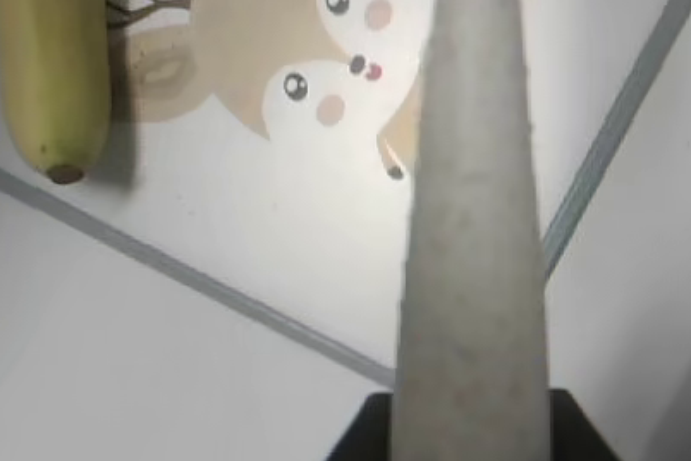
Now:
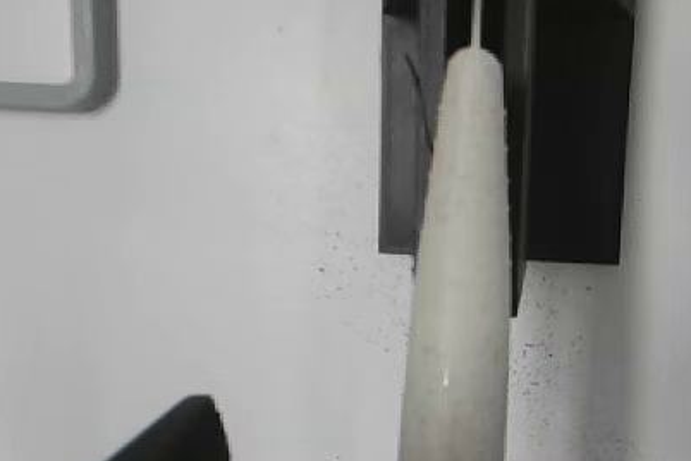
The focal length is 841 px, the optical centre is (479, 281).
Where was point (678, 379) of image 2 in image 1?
out of view
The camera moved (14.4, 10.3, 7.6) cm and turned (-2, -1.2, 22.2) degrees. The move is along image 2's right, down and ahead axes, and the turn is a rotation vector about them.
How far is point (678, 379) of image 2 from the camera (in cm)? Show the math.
In image 1: out of view, so can't triangulate
Depth ≈ 28.5 cm
